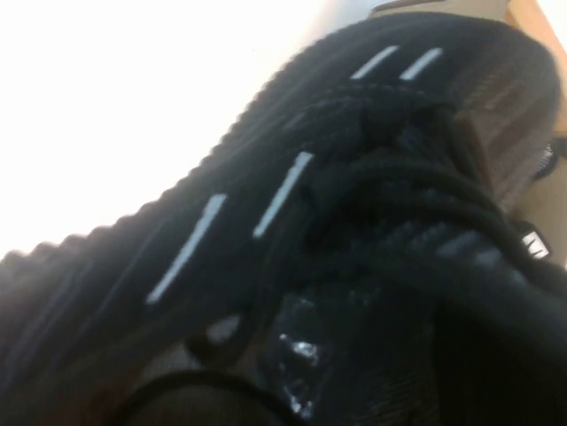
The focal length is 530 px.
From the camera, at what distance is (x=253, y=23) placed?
37.0 centimetres

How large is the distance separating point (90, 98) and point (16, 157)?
53 mm

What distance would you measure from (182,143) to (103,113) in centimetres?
5.4

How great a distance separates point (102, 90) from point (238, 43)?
10.3cm

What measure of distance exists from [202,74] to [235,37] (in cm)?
3.7

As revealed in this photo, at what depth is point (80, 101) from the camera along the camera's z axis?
0.993 ft

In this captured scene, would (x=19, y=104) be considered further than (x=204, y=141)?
No

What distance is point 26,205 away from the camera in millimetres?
292

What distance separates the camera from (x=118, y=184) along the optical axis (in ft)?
1.062

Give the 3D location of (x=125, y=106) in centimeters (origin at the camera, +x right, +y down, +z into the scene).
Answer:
(-9.0, -6.7, 32.0)

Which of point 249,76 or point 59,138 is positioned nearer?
point 59,138

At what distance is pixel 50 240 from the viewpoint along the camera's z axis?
303 millimetres

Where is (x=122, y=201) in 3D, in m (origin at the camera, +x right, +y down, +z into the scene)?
(-0.094, -0.010, 0.327)

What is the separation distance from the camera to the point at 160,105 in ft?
1.096

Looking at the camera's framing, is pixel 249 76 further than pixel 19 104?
Yes

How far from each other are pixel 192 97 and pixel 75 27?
8.0cm

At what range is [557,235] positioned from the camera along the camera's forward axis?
45.7cm

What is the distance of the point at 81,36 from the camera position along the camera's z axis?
29.8 centimetres

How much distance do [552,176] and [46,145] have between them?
41.0cm

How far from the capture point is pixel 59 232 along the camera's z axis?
0.306m

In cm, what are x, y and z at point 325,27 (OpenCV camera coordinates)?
(3.8, -14.7, 41.3)
